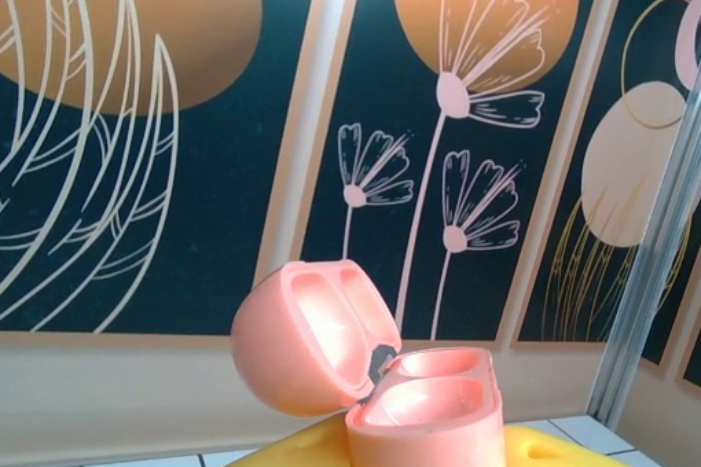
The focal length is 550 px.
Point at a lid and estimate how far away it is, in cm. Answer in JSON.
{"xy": [308, 371], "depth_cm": 7.4}
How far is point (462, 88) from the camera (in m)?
0.619
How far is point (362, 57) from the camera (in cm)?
54.6
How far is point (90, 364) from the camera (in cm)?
49.3
